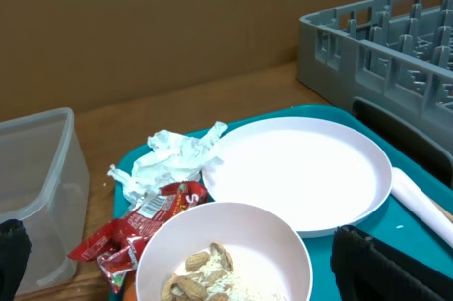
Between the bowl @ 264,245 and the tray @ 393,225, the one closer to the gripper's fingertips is the bowl.
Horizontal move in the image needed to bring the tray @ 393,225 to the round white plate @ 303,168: left.
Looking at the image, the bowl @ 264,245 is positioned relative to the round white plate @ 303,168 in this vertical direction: down.
